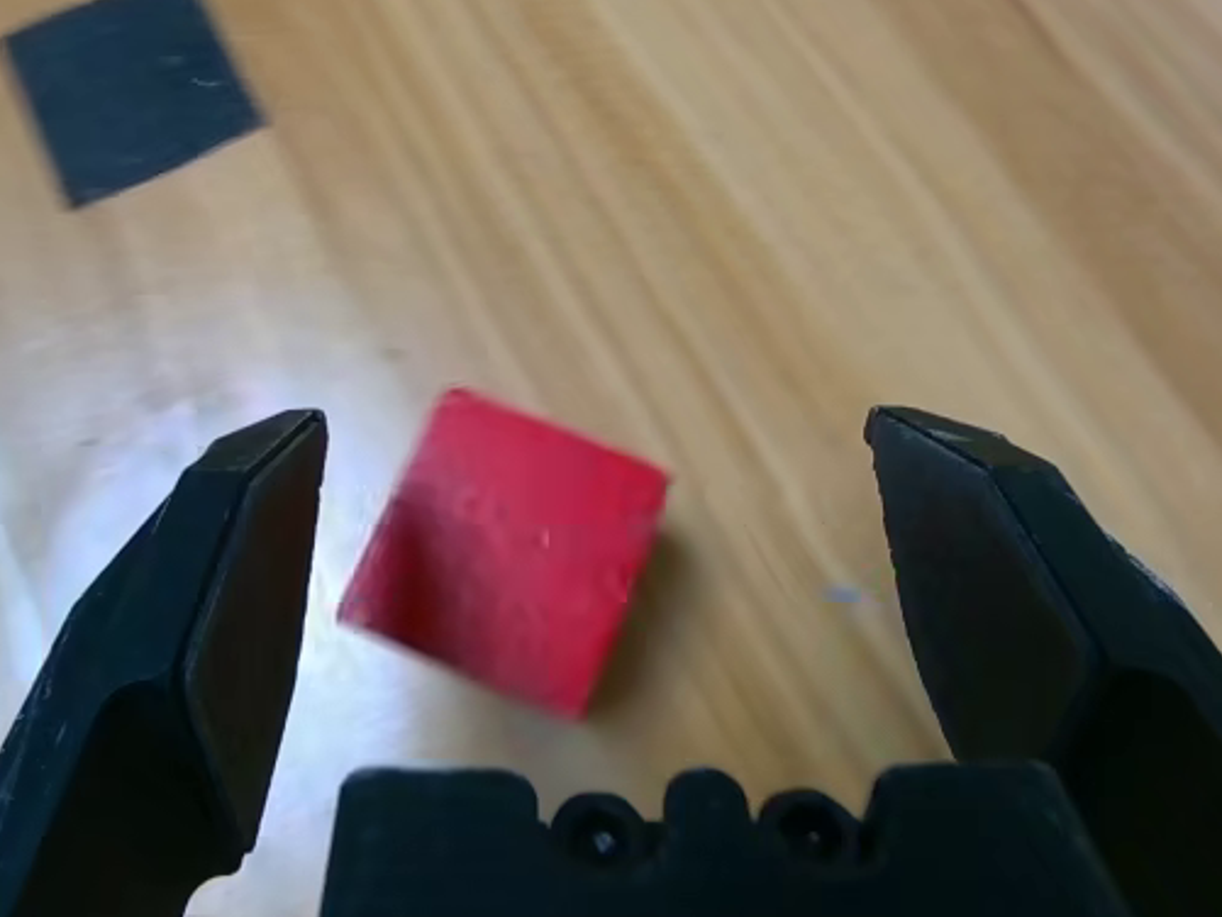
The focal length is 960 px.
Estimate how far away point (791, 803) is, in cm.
6.2
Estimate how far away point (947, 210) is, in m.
0.202
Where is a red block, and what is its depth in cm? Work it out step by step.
Position in the image: (506, 547)
Edges: (458, 668), (563, 426)
Size in pixels = √((563 − 458)² + (668 − 426)²) = 264 px
Actual size ≈ 3.9 cm
Distance from the camera = focal length × actual size ÷ size in pixels = 960 × 3.9 ÷ 264 = 14.2 cm
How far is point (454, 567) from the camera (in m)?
0.141
